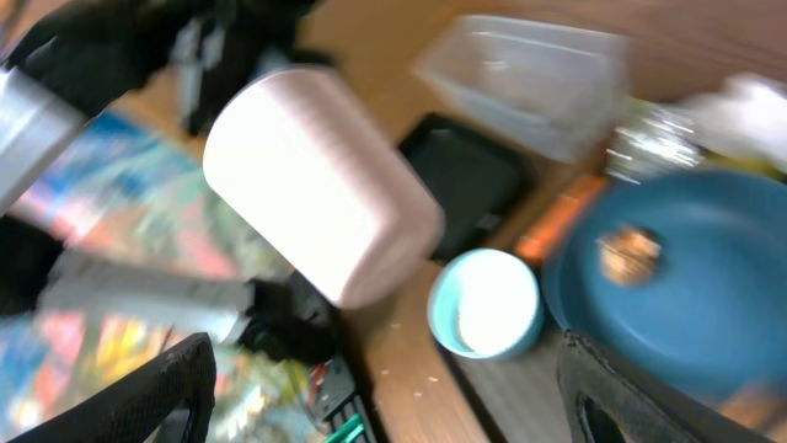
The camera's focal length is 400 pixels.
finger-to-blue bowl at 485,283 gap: 38.5 centimeters
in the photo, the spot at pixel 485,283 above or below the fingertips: above
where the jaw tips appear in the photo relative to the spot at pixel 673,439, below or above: above
